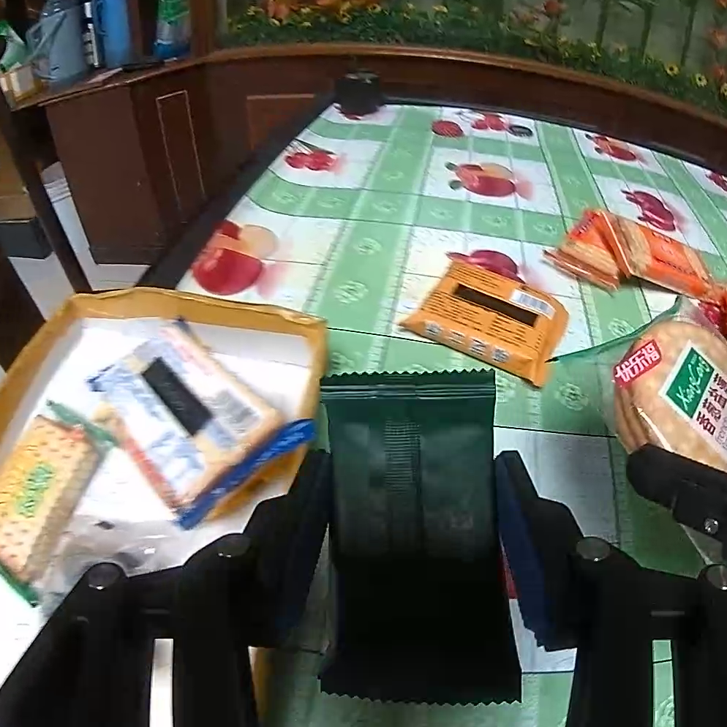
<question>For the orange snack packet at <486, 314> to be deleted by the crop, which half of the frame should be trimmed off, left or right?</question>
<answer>right</answer>
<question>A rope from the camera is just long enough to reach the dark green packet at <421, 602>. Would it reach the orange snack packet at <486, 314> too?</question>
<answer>no</answer>
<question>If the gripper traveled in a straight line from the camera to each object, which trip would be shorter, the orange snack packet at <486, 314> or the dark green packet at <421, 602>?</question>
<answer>the dark green packet</answer>
